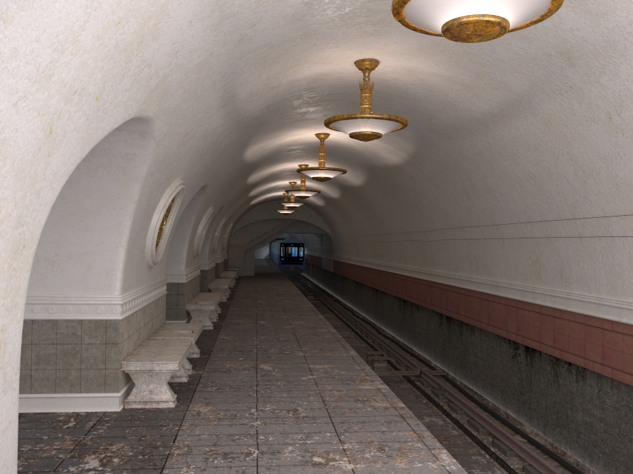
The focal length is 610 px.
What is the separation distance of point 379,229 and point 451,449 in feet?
36.6

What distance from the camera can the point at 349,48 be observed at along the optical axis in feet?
22.0

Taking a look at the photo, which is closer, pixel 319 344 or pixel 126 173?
pixel 126 173

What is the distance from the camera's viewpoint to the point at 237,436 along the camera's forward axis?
18.6ft

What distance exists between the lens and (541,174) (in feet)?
25.8

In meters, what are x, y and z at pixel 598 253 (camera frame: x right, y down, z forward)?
(3.39, 0.19, 7.23)

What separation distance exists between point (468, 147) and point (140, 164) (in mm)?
5195

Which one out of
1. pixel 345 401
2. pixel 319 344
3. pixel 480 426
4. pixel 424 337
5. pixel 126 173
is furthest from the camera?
pixel 424 337

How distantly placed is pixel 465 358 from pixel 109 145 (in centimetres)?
881

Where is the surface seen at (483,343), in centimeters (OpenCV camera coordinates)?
(312, 200, 1127)

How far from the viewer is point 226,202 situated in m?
17.2

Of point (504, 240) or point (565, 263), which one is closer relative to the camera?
point (565, 263)

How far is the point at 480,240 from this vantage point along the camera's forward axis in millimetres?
10952

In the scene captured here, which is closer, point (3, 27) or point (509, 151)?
point (3, 27)

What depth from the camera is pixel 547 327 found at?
8594 mm

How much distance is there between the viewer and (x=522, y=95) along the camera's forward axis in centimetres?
677

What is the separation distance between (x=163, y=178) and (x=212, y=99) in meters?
1.26

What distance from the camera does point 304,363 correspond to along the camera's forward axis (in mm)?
9192

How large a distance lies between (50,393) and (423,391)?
24.6 ft

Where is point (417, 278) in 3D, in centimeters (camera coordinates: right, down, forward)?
(260, 107, 1559)

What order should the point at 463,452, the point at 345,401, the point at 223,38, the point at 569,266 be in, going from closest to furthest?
the point at 223,38 → the point at 345,401 → the point at 569,266 → the point at 463,452

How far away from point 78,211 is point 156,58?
268 cm

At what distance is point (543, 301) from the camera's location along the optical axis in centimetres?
870
